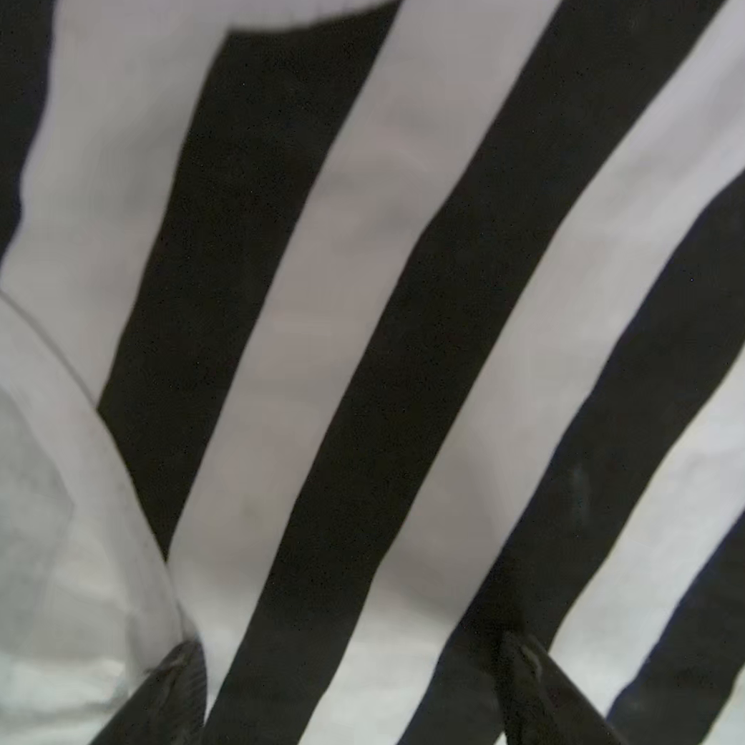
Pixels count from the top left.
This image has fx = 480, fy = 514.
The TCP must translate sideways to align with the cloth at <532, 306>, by 32 mm right.
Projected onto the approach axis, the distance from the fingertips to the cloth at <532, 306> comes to 22 mm.
